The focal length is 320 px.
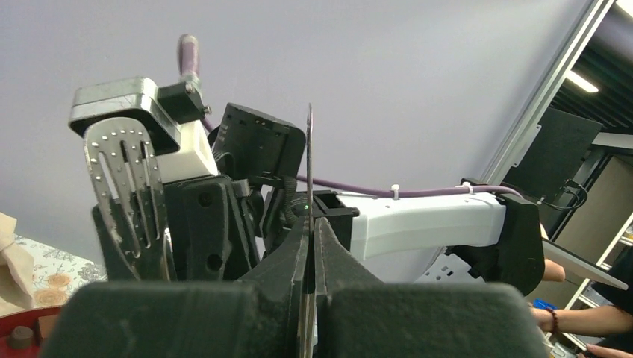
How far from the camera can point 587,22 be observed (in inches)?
25.48

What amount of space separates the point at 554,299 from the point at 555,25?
14.584 feet

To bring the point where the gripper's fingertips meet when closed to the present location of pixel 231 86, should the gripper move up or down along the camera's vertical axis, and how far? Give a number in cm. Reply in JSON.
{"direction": "up", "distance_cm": 20.2}

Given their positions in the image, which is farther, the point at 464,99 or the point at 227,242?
the point at 464,99

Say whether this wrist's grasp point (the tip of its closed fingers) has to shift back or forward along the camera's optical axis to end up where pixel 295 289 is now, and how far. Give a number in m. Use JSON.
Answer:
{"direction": "back", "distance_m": 0.078}

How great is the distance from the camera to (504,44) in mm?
651

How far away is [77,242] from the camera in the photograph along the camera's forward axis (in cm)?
61.0

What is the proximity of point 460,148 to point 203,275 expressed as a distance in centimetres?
65.0

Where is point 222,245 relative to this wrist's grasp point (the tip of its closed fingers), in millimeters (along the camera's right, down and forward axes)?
(-49, 15, 20)

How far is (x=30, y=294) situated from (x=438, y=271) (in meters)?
0.532

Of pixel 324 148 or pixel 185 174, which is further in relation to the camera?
pixel 324 148

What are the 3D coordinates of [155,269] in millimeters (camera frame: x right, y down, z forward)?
(-84, 45, 164)

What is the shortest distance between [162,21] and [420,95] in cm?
50.8

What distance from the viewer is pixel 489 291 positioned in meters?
0.034

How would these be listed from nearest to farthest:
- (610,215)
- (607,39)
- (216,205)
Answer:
(216,205) < (607,39) < (610,215)

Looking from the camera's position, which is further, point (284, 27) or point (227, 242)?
point (284, 27)

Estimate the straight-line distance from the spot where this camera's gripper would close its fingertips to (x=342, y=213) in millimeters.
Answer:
144

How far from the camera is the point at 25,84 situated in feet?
1.861

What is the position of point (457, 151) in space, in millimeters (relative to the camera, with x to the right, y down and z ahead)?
(299, -68, 689)

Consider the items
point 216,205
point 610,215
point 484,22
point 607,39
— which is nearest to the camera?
point 216,205

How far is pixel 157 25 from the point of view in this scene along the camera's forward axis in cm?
57.2

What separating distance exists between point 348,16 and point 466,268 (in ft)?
1.585

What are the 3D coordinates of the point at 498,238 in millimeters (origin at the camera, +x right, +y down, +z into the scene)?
(197, 61, 350)

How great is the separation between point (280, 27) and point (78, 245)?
1.842 ft

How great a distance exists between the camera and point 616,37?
119.59 inches

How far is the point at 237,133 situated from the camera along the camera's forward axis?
253 mm

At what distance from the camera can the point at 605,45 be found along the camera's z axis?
3.160 meters
